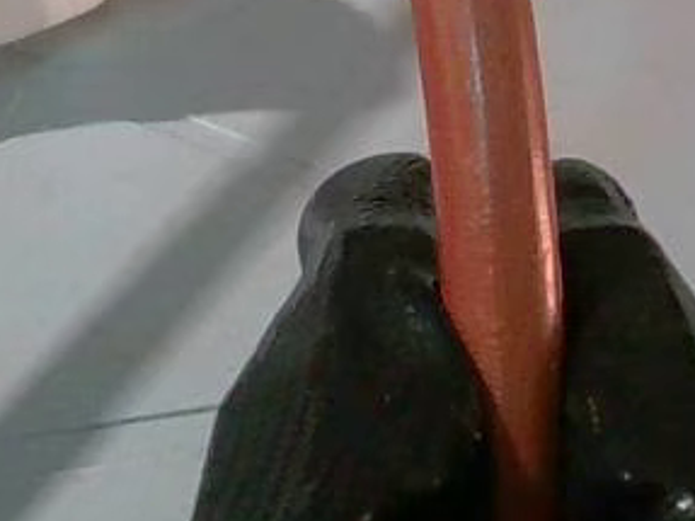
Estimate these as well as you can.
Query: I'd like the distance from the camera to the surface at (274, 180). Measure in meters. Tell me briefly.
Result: In this image, the depth of the surface at (274, 180) is roughly 0.132 m.
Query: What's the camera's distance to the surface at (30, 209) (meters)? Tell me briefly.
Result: The surface at (30, 209) lies at roughly 0.137 m from the camera.
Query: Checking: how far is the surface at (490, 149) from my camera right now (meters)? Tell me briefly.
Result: The estimated depth of the surface at (490, 149) from the camera is 0.066 m.
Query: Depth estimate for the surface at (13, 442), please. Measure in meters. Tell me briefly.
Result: The z-distance from the camera to the surface at (13, 442) is 0.124 m.
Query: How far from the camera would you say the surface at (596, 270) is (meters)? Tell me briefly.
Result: From where the picture was taken, the surface at (596, 270) is about 0.069 m away.
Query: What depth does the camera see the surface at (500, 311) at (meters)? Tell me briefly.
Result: The depth of the surface at (500, 311) is 0.065 m.
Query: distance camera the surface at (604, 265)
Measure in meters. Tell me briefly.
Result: The distance between the lens and the surface at (604, 265) is 0.069 m.
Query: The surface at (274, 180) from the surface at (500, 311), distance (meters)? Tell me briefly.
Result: Straight-line distance, the surface at (274, 180) to the surface at (500, 311): 0.072 m.
